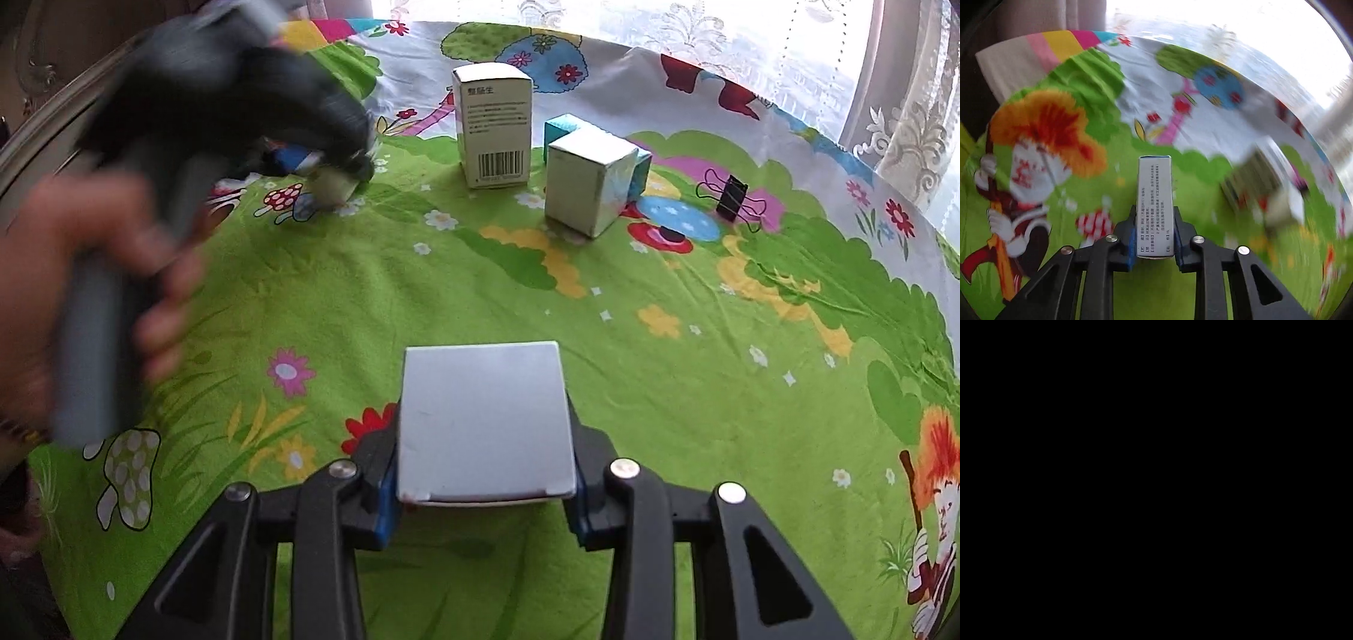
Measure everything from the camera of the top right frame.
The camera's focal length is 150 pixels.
Before I do anything, I need to know how wide the narrow white box seen at <1155, 204> is.
Answer:
approx. 2.5 cm
Please report the distance between the lens and the narrow white box seen at <1155, 204>.
Answer:
approx. 9.9 cm
